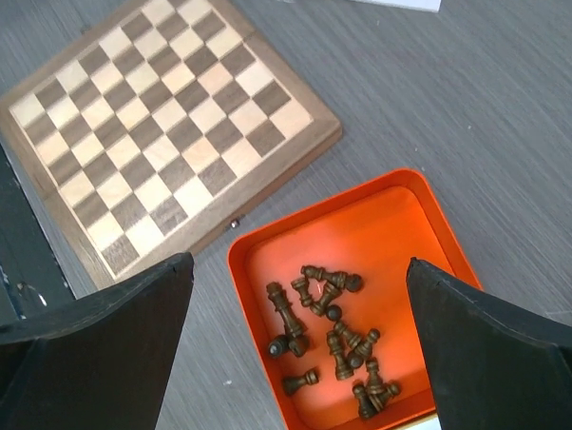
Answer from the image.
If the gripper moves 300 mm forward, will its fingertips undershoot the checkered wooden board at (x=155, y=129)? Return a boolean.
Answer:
False
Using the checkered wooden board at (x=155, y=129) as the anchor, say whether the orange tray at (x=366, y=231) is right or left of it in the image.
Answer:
Right
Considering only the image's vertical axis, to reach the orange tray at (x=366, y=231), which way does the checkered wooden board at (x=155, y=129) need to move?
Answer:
Down
